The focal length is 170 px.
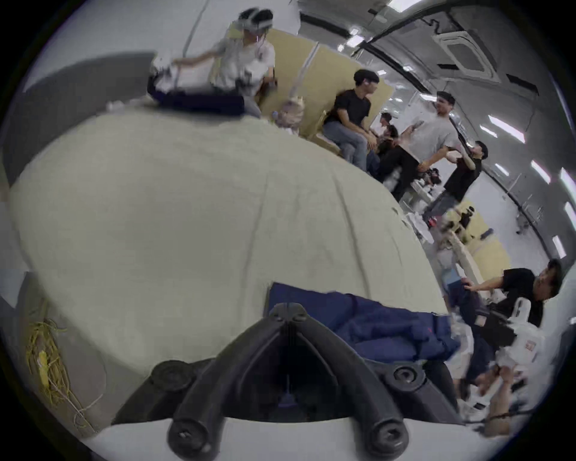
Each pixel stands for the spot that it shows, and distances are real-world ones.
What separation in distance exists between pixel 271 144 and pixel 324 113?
1.015 m

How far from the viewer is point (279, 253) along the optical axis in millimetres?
326

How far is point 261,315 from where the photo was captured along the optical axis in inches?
9.26

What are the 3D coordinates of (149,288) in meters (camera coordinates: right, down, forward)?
(-0.198, 0.082, 0.182)

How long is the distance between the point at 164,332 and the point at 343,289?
32.7cm

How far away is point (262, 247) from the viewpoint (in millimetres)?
318

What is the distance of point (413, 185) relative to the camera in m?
3.367

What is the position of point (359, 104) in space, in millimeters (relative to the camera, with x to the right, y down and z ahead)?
(684, -1212, 1236)

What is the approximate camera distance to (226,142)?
53.2 centimetres

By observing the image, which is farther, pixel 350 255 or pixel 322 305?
pixel 350 255

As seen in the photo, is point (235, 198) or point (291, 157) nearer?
point (235, 198)

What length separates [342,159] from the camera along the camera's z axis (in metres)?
1.019

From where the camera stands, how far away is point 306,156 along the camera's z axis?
0.734 meters

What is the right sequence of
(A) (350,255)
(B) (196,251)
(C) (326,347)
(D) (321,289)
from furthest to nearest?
(A) (350,255) → (D) (321,289) → (B) (196,251) → (C) (326,347)

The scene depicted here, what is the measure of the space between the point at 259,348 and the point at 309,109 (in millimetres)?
2141

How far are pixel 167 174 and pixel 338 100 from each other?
1724 mm

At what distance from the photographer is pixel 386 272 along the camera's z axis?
1.440ft

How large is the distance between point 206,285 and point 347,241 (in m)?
0.361

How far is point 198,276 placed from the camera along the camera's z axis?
230mm

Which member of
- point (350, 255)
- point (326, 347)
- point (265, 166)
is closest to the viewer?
point (326, 347)

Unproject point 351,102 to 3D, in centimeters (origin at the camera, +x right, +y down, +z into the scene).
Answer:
(59.7, -120.6, 122.9)

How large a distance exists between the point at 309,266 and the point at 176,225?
0.265 metres

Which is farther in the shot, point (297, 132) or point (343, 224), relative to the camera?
point (297, 132)
